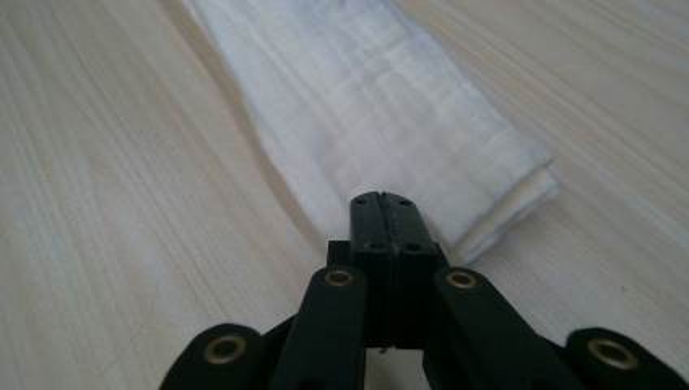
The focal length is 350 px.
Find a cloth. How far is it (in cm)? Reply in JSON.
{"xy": [374, 117], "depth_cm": 11.9}
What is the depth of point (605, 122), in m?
0.13
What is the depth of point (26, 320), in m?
0.12
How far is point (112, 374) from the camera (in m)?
0.11
